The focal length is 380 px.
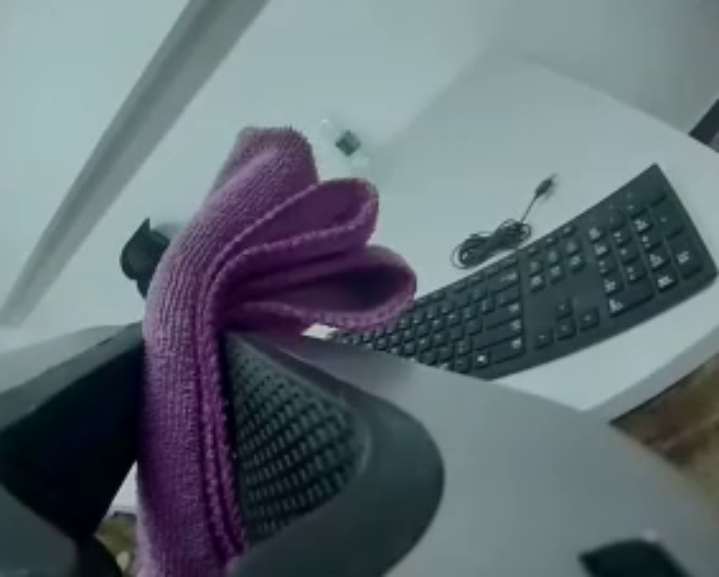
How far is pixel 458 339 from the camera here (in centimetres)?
41.6

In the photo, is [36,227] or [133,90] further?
[36,227]

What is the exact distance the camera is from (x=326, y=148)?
1190 millimetres

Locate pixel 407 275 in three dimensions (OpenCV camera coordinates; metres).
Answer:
(0.015, -0.004, 0.131)

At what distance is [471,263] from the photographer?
49.8 centimetres

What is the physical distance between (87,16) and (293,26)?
0.71 metres

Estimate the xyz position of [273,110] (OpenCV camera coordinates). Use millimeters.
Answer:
(-245, -554, 1127)

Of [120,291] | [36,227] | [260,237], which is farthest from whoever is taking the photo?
[120,291]

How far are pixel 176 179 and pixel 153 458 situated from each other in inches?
56.09

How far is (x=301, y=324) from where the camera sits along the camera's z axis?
118 mm

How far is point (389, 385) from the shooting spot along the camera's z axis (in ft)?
0.30

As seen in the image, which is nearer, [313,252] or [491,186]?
[313,252]

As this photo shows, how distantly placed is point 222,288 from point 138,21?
1.21 metres

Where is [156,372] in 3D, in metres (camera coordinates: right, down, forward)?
(-0.050, 0.025, 0.096)

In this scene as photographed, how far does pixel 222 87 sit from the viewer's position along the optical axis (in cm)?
108.6

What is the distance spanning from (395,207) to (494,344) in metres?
0.48

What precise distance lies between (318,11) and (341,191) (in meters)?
1.11

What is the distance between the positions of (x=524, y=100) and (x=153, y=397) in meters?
0.74

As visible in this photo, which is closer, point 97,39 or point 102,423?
point 102,423

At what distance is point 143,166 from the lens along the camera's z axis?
128.3 centimetres

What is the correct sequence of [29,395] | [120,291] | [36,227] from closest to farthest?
[29,395], [36,227], [120,291]

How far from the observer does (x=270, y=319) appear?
112mm

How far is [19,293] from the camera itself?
182.9 cm
